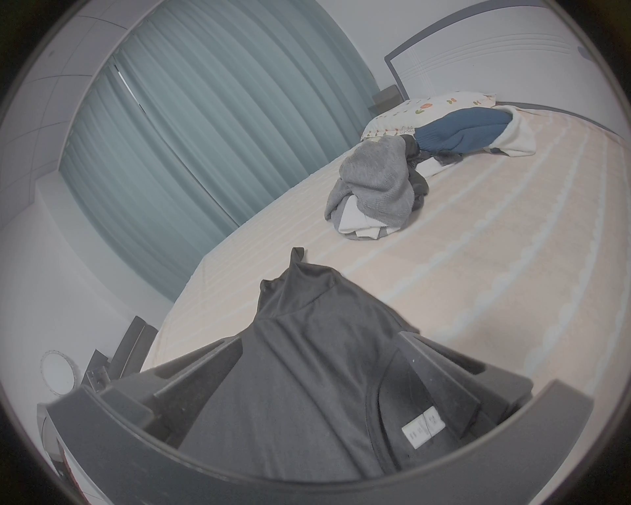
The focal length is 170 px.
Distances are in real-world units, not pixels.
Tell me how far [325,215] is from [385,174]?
0.188m

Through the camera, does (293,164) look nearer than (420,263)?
No

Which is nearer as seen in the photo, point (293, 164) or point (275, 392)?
point (275, 392)

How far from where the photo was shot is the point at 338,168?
2.563 feet

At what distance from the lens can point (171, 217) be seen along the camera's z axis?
1.330 m

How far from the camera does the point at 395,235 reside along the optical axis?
25.9 cm

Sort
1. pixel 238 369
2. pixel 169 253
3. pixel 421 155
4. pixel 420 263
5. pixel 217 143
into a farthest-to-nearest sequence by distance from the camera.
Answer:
pixel 169 253 → pixel 217 143 → pixel 421 155 → pixel 238 369 → pixel 420 263

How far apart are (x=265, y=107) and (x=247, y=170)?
50.9 cm

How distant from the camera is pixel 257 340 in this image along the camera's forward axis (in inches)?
9.96

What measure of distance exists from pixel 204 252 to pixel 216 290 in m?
1.325

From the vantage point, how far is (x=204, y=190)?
126.4cm

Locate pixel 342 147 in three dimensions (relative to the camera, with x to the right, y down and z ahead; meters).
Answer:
(0.227, -0.852, 1.243)

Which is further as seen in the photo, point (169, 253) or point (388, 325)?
point (169, 253)

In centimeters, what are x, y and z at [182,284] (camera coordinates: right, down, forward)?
(-165.1, 39.1, 177.3)

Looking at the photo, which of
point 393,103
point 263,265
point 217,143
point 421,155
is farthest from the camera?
point 217,143

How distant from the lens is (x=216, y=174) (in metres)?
1.216

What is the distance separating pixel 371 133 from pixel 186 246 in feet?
6.275

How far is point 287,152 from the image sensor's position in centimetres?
121.5

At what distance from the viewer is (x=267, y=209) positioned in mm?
1020

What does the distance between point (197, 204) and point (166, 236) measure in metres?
0.568

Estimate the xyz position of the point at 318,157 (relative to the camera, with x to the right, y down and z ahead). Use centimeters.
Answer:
(3.4, -76.9, 126.5)

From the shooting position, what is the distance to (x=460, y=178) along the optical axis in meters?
0.253

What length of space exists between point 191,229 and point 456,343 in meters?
1.894
